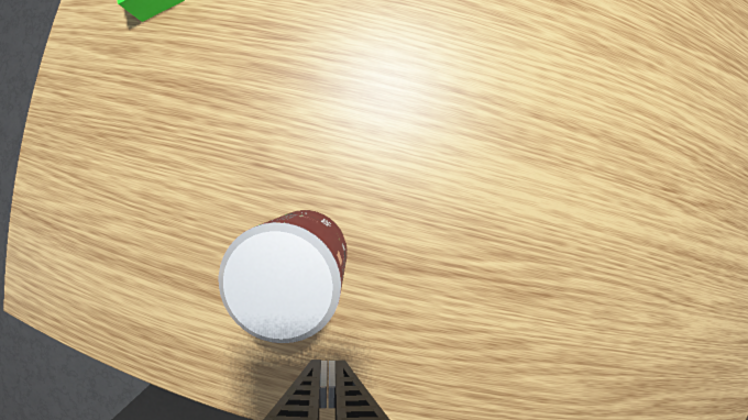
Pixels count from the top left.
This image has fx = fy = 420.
Relative to where the gripper currently aims, the can @ column 285, row 276 lies 0.022 metres to the left and 0.020 metres up.
The TCP must translate sideways to align with the surface at column 505, row 268, by 0.145 metres to the right.
Before approaching the surface at column 672, row 238, the arm must first move 0.330 metres to the right and 0.004 metres up.
The gripper's remaining advance to be level with the can @ column 285, row 276 is 0.058 metres.
